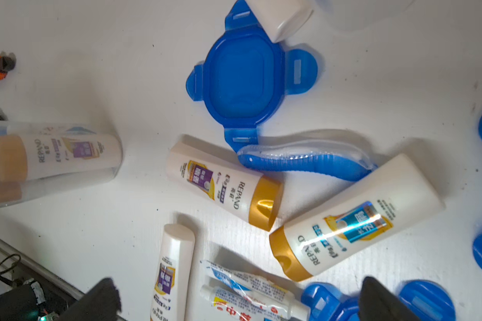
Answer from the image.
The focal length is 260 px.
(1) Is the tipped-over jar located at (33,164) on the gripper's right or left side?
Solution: left
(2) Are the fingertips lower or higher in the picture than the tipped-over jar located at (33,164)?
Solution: lower
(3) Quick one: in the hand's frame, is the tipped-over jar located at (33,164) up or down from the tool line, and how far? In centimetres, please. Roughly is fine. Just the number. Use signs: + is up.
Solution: -4
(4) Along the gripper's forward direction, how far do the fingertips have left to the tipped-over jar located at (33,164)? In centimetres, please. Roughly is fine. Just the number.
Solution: 15
